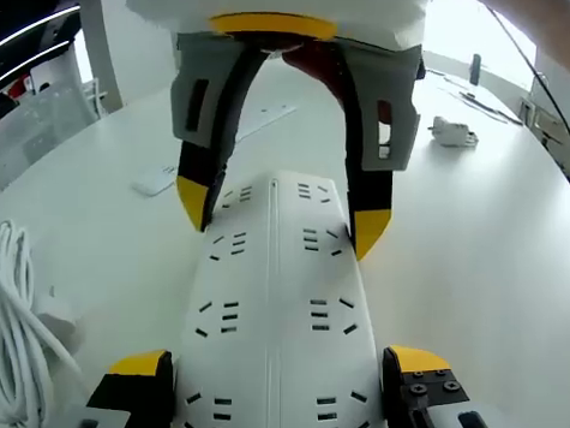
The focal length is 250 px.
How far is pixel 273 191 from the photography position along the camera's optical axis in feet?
0.529

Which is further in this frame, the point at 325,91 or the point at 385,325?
the point at 325,91

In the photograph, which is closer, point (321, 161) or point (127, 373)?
point (127, 373)

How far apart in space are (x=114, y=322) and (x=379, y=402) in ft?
0.520

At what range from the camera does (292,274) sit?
117 mm

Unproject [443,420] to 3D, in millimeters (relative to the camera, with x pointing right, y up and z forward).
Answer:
(48, -59, 45)

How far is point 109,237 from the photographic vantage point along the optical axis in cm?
18.7

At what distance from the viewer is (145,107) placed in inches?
21.42

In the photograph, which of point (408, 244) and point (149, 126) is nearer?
point (408, 244)

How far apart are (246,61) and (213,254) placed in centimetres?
9.8

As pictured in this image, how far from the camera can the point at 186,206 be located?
0.462ft

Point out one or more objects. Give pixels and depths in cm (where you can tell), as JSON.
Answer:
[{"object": "charger", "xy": [57, 315]}, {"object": "white desk", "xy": [501, 284]}, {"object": "power strip", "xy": [273, 332], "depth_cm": 9.6}]

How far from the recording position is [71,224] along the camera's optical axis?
20.6cm

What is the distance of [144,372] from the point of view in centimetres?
7.0

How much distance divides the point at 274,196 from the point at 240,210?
0.074ft

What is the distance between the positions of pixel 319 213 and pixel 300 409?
107 millimetres

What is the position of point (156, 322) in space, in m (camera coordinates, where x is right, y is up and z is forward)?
(-0.077, -0.065, 0.129)

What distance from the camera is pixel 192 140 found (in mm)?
114
